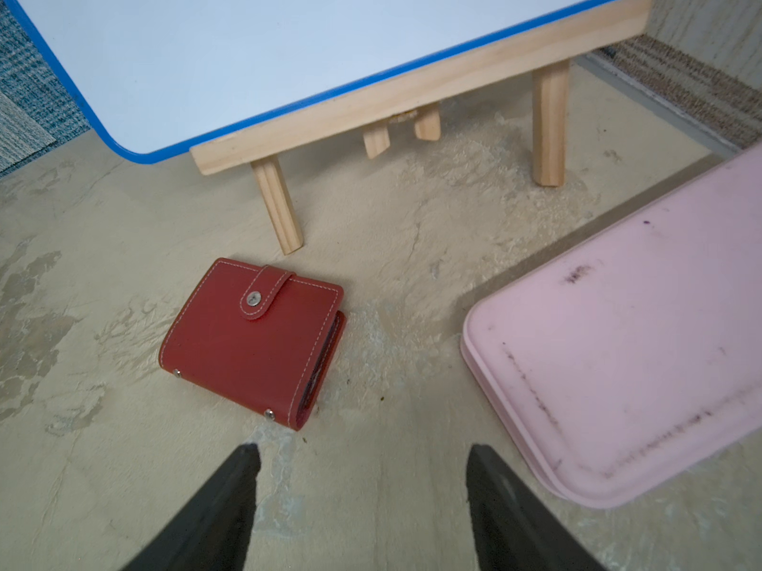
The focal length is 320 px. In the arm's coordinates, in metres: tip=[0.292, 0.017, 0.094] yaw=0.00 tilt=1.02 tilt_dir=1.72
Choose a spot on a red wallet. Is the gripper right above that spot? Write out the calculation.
Red wallet: at (252, 341)
Where the gripper would land: (402, 476)
Error right in the picture ≈ -0.085 m
Error up in the picture ≈ 0.066 m
Picture right, in the arm's axes = (cos(yaw), sin(yaw)) = (cos(0.00), sin(0.00)) = (1.000, 0.000)
Picture up, in the arm's axes = (-sin(yaw), cos(yaw)) = (0.000, 1.000)
Move = error right × picture right + error up × picture up = -0.085 × (1.000, 0.000) + 0.066 × (0.000, 1.000) = (-0.085, 0.066) m
New position = tip + move = (0.292, 0.017) + (-0.085, 0.066) = (0.207, 0.083) m
Length of the move = √((-0.085)² + 0.066²) = 0.108 m
Lined up (within 0.02 m)? 0.108 ≥ 0.02, so no
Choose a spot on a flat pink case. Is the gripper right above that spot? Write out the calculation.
Flat pink case: at (652, 317)
Where the gripper would land: (402, 476)
Error right in the picture ≈ 0.117 m
Error up in the picture ≈ 0.055 m
Picture right, in the arm's axes = (cos(yaw), sin(yaw)) = (cos(0.00), sin(0.00)) = (1.000, 0.000)
Picture up, in the arm's axes = (-sin(yaw), cos(yaw)) = (0.000, 1.000)
Move = error right × picture right + error up × picture up = 0.117 × (1.000, 0.000) + 0.055 × (0.000, 1.000) = (0.117, 0.055) m
New position = tip + move = (0.292, 0.017) + (0.117, 0.055) = (0.409, 0.072) m
Length of the move = √(0.117² + 0.055²) = 0.129 m
Lined up (within 0.02 m)? 0.129 ≥ 0.02, so no
